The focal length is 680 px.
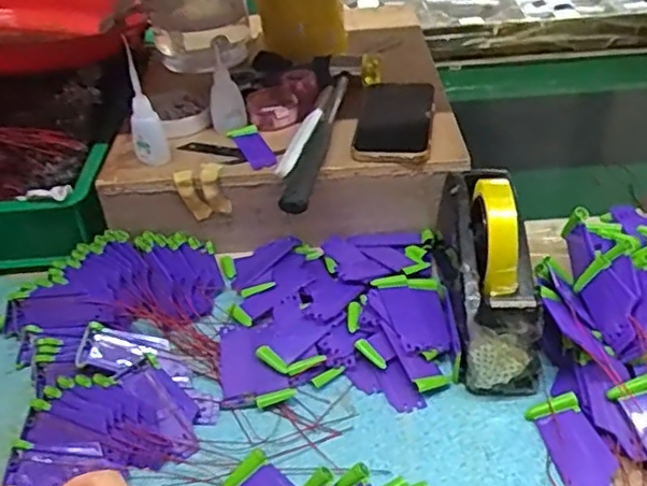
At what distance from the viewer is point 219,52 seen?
2.705 feet

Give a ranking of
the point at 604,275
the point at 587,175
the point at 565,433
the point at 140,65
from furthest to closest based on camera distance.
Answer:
the point at 140,65 → the point at 587,175 → the point at 604,275 → the point at 565,433

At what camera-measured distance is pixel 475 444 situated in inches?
19.44

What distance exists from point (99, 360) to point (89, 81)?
0.420m

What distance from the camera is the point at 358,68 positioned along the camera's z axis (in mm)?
750

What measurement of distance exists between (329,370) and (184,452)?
0.416 ft

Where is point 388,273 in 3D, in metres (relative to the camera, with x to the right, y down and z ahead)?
(0.057, 0.027, 0.603)

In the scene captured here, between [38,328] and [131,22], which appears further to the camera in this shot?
[131,22]

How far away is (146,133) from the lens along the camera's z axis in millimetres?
650

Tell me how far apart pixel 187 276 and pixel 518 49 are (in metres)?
0.662

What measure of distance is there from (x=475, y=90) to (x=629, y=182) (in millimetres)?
348

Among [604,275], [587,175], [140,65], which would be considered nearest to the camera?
[604,275]

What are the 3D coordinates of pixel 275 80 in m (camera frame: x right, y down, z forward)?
(-0.052, -0.178, 0.747)

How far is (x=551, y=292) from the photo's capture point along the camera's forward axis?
22.05 inches

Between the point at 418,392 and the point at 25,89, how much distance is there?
535 mm

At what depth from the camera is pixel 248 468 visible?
1.549ft

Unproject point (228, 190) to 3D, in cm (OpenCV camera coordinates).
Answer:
(-9.0, -4.9, 64.5)

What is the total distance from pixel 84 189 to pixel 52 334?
13.8 centimetres

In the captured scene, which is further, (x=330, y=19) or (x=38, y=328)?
(x=330, y=19)

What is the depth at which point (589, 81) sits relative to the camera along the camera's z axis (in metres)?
1.027

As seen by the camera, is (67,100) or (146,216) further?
(67,100)

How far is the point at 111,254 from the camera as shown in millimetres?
650

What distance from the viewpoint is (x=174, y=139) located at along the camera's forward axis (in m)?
0.700
